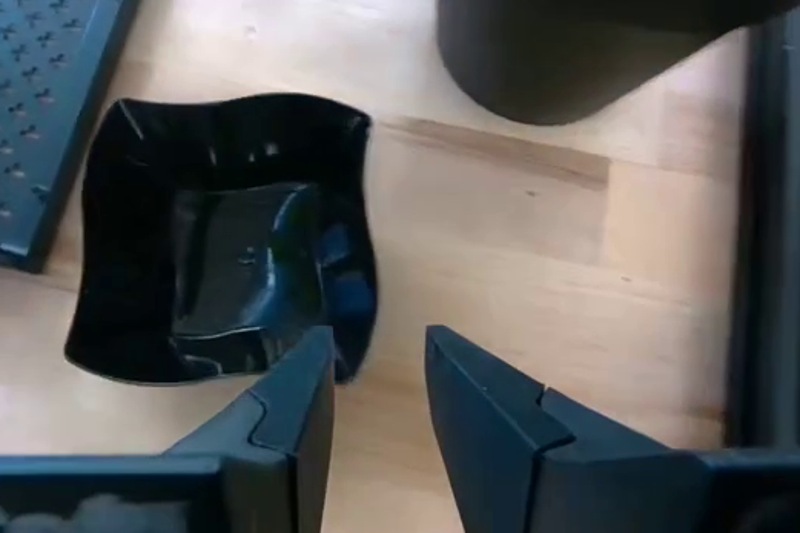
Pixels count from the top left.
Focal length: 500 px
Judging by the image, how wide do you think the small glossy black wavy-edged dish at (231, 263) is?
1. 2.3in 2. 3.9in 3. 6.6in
2. 3.9in
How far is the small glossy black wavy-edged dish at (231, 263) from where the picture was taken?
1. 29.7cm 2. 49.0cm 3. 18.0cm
3. 18.0cm
